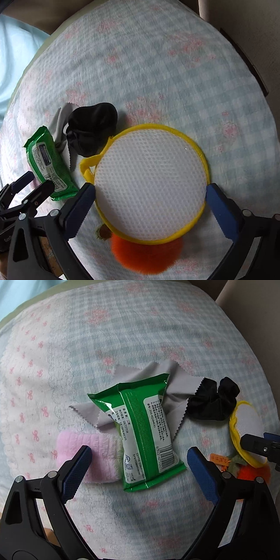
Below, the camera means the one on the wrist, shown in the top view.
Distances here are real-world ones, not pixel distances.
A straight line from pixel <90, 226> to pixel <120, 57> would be 24.0 centimeters long.
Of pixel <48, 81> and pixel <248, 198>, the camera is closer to pixel <248, 198>.
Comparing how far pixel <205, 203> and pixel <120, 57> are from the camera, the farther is pixel <120, 57>.
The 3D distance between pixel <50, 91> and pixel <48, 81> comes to 3.6 centimeters.
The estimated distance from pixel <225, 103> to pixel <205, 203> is 9.0 centimeters.
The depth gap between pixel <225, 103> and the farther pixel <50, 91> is 10.8 centimeters.
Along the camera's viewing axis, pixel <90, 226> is 16.1 centimeters out.
